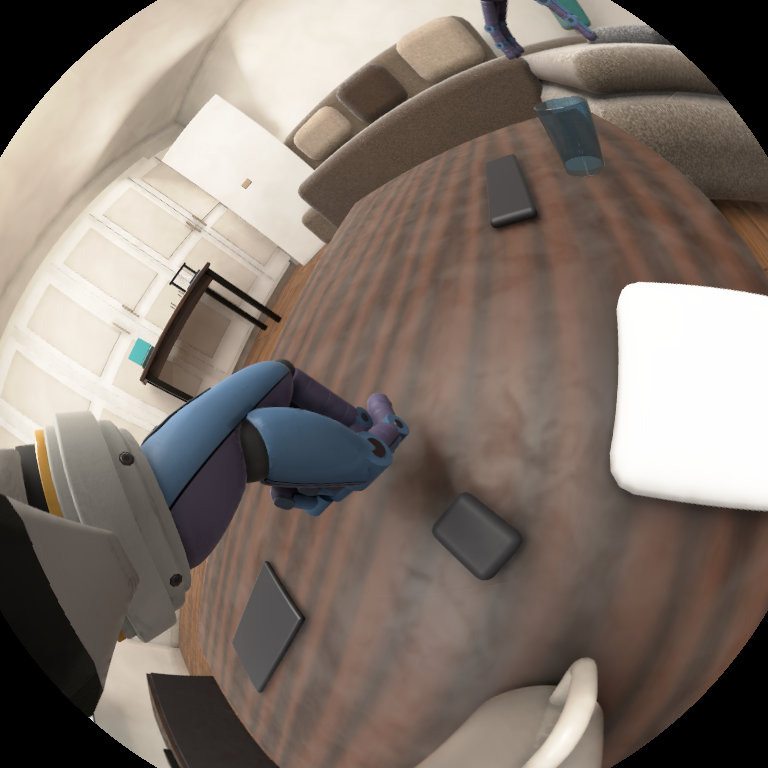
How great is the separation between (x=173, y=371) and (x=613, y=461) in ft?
8.109

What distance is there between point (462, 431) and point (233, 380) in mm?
140

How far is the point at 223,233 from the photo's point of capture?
6.672 ft

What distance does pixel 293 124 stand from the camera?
5.419ft

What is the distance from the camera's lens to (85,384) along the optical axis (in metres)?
1.137

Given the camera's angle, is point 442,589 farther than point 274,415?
Yes

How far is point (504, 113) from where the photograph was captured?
2.453 feet

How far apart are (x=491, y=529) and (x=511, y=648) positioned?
7.8 cm

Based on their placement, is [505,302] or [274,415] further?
[505,302]

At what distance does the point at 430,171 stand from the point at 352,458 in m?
0.608

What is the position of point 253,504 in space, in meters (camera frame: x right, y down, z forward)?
(-0.173, 0.160, 0.303)

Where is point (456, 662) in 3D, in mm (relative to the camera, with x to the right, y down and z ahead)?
(43, 166, 94)

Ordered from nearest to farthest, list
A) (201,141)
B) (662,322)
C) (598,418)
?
(662,322)
(598,418)
(201,141)

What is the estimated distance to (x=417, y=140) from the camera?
1.043m

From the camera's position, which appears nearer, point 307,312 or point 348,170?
point 307,312

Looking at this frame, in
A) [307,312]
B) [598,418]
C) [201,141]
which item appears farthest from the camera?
[201,141]

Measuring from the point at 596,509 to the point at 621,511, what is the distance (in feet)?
0.048

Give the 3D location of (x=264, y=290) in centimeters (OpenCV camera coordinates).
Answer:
(-120.9, -94.6, 242.5)

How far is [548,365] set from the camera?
15.0 cm

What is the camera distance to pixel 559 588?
0.089m

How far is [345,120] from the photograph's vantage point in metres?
1.342

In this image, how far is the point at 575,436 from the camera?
0.122 metres

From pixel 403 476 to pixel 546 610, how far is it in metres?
0.133
